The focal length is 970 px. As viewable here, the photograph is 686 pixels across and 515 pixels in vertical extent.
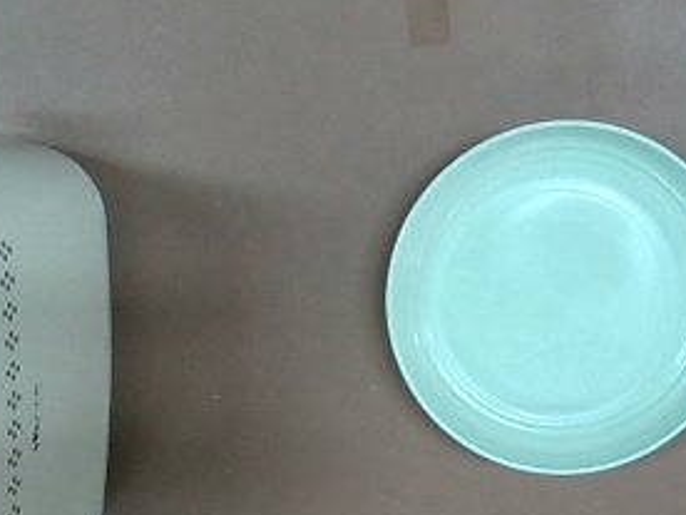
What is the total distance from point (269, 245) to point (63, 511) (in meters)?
0.183

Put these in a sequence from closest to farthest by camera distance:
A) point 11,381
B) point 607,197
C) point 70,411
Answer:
1. point 11,381
2. point 70,411
3. point 607,197

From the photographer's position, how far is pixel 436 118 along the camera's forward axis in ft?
1.799

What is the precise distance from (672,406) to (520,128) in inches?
7.14

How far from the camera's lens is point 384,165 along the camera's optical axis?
55.4 cm

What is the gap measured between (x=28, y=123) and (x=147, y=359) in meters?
0.152

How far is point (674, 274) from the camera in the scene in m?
0.535

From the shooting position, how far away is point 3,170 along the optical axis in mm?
456

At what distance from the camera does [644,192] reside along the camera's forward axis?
0.531m

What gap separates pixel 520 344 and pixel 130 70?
0.272 meters

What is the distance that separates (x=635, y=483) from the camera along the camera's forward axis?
55.8 cm

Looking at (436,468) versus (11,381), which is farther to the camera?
(436,468)

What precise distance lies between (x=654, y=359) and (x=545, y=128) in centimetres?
14.7

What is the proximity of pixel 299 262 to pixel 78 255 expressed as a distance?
0.410 ft

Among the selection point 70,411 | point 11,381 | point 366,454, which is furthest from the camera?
point 366,454

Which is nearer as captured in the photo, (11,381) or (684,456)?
(11,381)

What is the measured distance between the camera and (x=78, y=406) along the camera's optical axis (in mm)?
503

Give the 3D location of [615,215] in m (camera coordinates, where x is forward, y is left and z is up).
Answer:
(0.537, -0.154, 0.024)

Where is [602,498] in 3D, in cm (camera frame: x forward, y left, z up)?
(56.1, -15.6, -14.4)

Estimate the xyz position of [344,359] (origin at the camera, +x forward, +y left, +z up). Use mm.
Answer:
(567, -2, -60)

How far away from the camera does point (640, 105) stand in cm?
53.7

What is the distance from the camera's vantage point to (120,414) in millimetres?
581

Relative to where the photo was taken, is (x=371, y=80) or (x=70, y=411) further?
(x=371, y=80)
